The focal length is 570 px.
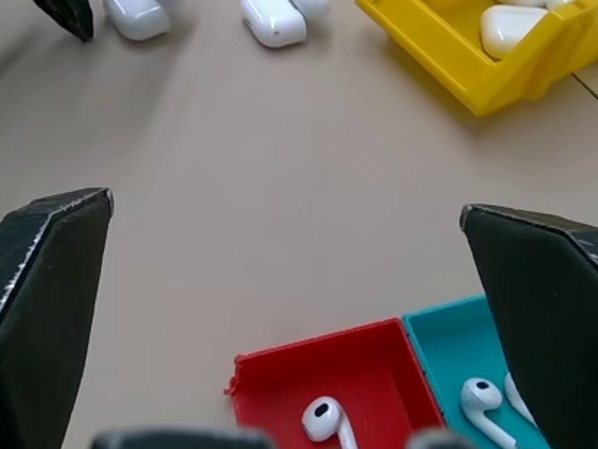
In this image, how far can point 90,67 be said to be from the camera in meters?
0.343

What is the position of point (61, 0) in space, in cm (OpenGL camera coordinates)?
(-14.5, 13.6, -32.8)

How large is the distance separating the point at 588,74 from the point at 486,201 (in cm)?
13.1

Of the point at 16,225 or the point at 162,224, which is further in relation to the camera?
the point at 162,224

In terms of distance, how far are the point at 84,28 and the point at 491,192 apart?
26.3cm

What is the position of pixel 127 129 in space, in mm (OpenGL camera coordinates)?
(-98, 54, -317)

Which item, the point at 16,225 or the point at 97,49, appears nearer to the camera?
the point at 16,225

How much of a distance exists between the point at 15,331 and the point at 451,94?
32.2cm

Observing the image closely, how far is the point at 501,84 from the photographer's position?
0.988 ft

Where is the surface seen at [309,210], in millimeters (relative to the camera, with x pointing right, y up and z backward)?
(5, 7, -294)

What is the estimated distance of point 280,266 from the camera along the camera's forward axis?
274mm

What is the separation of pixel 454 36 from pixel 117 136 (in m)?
0.197

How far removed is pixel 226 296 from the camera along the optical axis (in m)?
0.263

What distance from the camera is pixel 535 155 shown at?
31.8 centimetres

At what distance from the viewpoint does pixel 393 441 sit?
0.225m

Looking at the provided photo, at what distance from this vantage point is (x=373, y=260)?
279mm

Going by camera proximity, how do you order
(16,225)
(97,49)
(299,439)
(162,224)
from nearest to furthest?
(16,225)
(299,439)
(162,224)
(97,49)

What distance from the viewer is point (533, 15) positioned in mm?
359

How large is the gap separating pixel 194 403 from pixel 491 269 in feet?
0.542

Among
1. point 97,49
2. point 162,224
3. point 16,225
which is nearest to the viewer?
point 16,225

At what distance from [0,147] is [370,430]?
0.787ft

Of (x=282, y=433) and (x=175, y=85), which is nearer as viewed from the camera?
(x=282, y=433)

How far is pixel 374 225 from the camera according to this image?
28.9 centimetres
